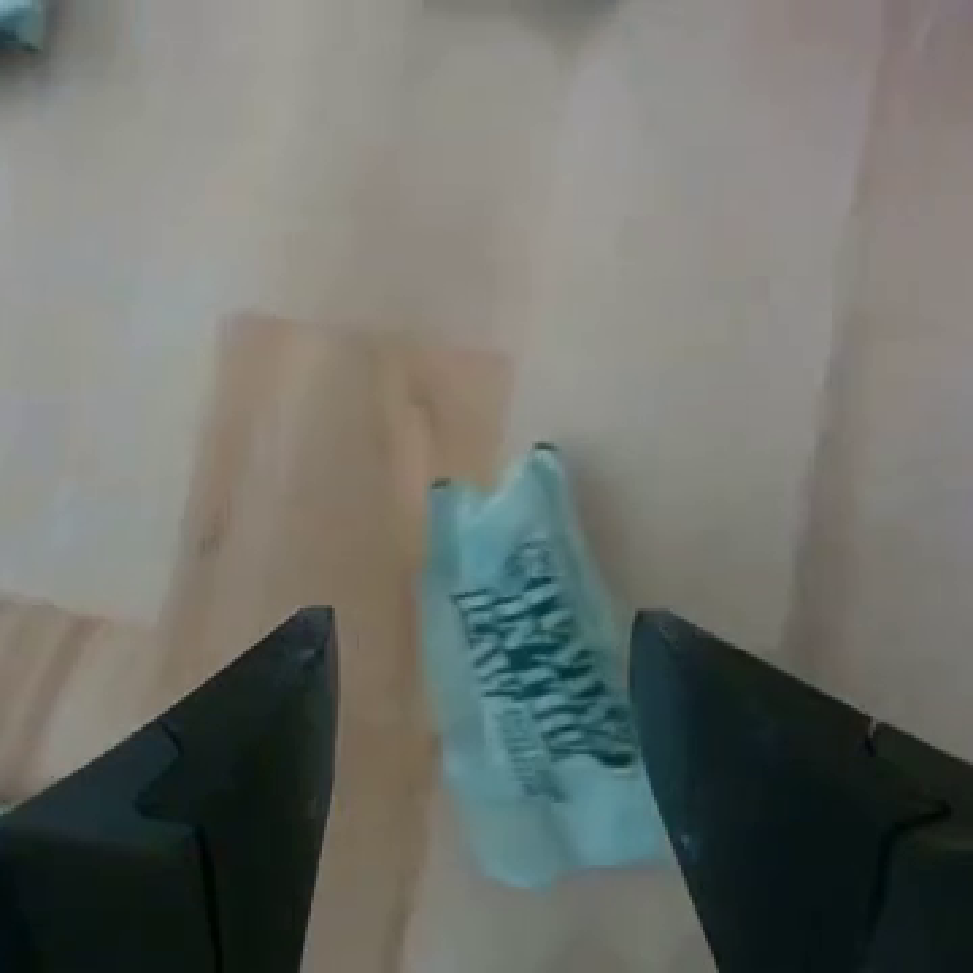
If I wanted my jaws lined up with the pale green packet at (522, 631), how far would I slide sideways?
Right 0.5 centimetres.
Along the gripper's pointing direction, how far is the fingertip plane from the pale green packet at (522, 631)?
0.8 centimetres.
